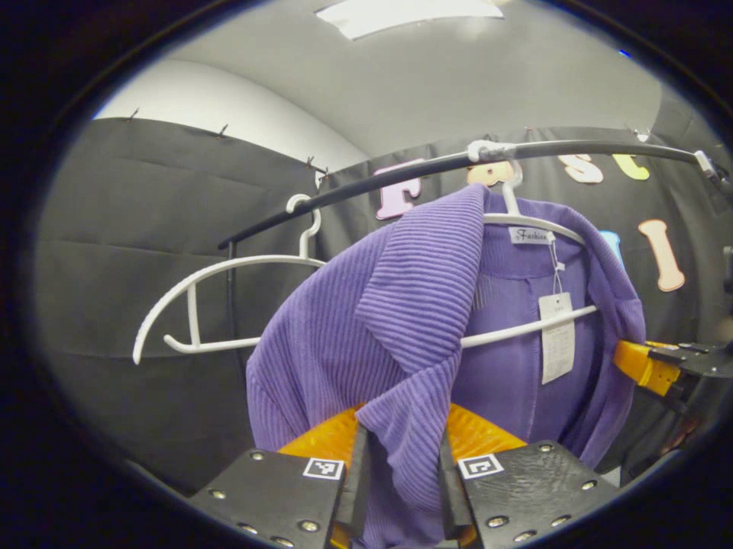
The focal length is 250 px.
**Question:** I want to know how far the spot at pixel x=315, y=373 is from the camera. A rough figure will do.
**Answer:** 0.12m.

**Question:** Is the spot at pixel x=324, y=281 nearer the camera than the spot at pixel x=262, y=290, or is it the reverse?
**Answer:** The spot at pixel x=324, y=281.

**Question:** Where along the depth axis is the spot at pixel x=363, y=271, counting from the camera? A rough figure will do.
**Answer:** 0.13m.

